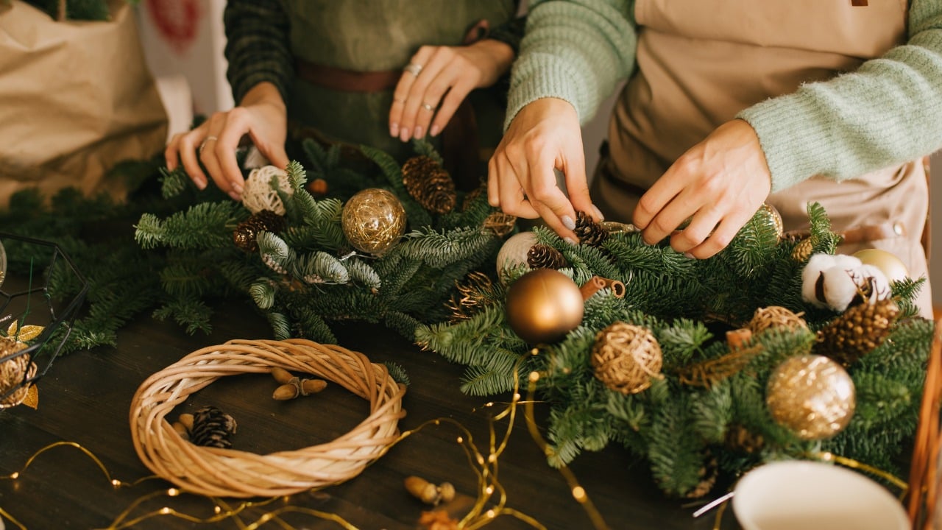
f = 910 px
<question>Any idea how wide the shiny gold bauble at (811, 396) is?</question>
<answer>0.067 m.</answer>
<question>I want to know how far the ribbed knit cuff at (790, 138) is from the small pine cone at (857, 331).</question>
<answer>0.210 m.</answer>
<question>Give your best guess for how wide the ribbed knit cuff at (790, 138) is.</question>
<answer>0.082 m.</answer>
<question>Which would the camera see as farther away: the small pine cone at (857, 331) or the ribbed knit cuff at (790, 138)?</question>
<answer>The ribbed knit cuff.</answer>
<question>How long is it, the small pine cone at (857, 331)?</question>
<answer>0.072 m.</answer>
